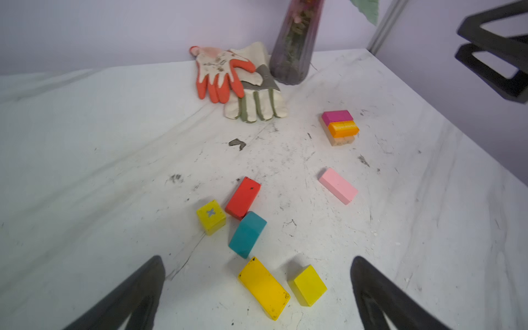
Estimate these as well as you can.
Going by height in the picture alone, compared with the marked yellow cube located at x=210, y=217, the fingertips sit lower.
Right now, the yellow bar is 0.143 meters from the gripper tips.
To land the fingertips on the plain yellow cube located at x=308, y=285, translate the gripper 0.059 meters right, 0.130 meters down and 0.072 meters forward.
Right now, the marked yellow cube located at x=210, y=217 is 0.163 meters from the gripper tips.
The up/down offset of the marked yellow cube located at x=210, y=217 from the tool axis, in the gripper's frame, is 0.081 meters down.
